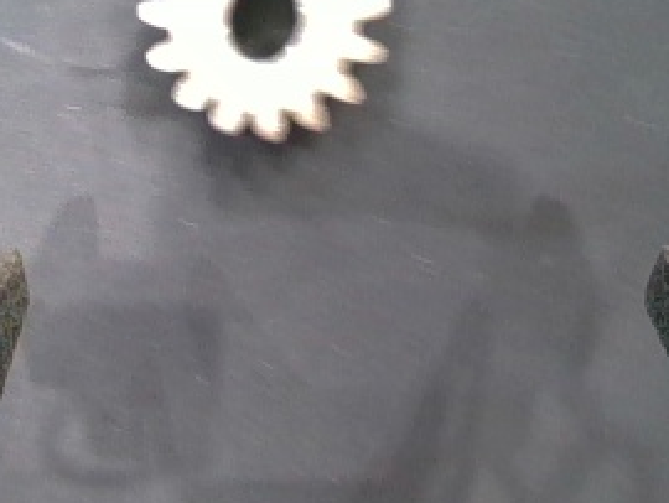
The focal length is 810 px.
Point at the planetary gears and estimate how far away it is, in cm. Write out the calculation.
Location: (268, 16)
Edges: (142, 3), (359, 24)
Span in pixels = √((359 − 142)² + (24 − 3)²) = 218 px
Real span ≈ 4.0 cm
Depth = focal length × real span ÷ span in pixels = 810 × 4.0 ÷ 218 = 14.9 cm
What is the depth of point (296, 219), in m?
0.183
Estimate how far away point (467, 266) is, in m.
0.186
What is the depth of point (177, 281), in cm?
18.8
